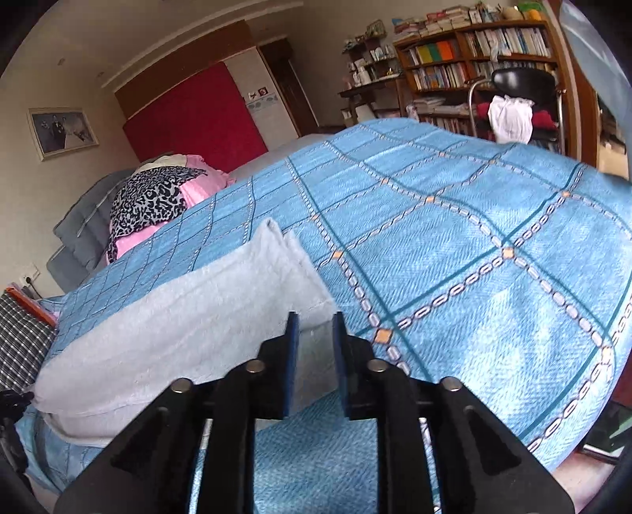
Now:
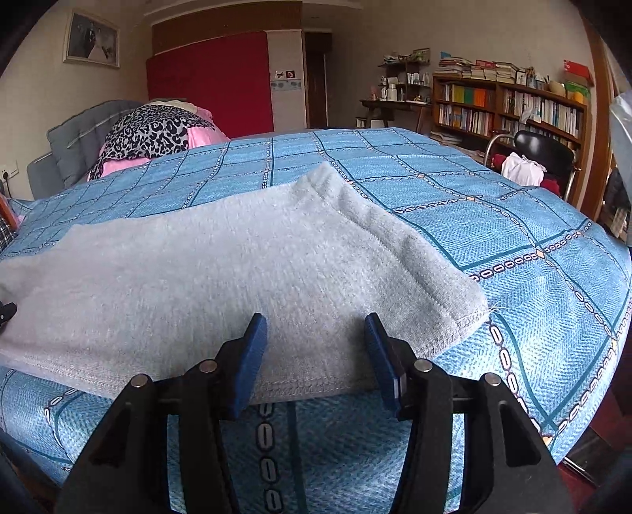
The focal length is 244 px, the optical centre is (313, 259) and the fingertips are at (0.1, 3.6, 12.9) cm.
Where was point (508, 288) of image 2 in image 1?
[447, 324]
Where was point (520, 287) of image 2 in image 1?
[463, 319]
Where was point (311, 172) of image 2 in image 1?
[259, 233]
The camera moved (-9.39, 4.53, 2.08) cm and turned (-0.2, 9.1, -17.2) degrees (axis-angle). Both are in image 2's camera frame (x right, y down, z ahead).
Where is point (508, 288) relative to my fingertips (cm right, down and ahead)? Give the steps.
Match in image 1: (447, 324)
Lens distortion: too large to triangulate
Estimated depth: about 13.8 cm
Right of the camera: about 14.6 cm
Down from the camera: about 2.1 cm
Offset = (right, down, depth) - fingertips = (14.6, 2.1, 13.8) - (0.1, 3.6, 12.9) = (14.5, -1.5, 0.9) cm
Between the fingers? no
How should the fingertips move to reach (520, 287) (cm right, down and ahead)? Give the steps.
Match in image 1: (463, 319)
Lens distortion: too large to triangulate
Estimated depth: about 13.5 cm
Right of the camera: about 15.8 cm
Down from the camera: about 2.1 cm
Offset = (right, down, depth) - fingertips = (15.8, 2.1, 13.5) - (0.1, 3.6, 12.9) = (15.7, -1.5, 0.6) cm
Between the fingers? no
